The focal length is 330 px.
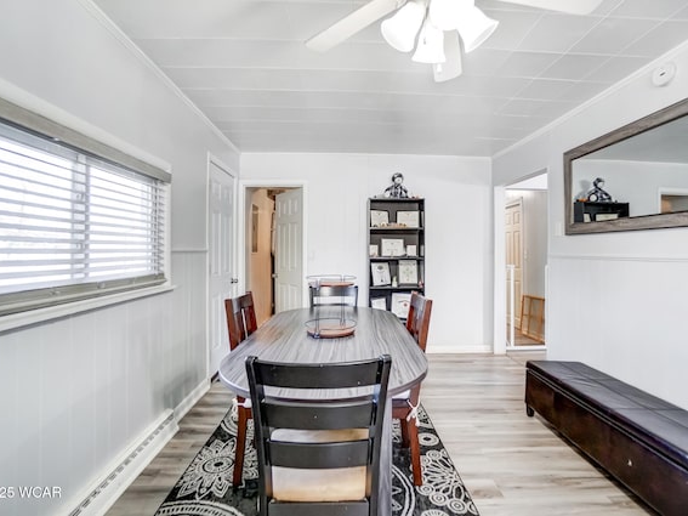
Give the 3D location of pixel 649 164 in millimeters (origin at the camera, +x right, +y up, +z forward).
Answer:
(1912, 583, 2011)

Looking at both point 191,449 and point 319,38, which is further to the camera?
point 191,449

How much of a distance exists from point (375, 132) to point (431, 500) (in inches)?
114

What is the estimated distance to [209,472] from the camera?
1853mm

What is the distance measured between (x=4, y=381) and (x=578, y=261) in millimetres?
3348

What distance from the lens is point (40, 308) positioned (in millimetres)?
1305

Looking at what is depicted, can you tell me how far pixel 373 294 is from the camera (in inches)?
154

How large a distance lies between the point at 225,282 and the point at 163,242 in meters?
1.32

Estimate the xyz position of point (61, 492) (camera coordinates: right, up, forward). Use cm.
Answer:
(-115, -95, 141)

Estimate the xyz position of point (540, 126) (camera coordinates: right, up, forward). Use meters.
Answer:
(1.81, 1.21, 3.01)

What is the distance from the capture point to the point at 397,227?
372 cm

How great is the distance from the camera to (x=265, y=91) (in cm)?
243

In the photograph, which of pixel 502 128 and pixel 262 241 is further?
pixel 262 241

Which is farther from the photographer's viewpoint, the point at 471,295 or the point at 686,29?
the point at 471,295

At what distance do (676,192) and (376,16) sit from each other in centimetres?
192

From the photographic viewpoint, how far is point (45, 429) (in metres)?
1.34

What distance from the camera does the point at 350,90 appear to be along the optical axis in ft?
7.76

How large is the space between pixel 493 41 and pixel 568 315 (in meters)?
2.15

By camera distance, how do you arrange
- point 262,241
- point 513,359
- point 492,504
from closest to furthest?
point 492,504
point 513,359
point 262,241

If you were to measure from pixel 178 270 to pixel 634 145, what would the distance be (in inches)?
127

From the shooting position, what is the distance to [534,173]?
3.21 meters

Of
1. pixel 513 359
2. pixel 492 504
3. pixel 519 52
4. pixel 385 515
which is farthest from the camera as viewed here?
pixel 513 359

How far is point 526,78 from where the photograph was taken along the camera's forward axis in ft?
7.07
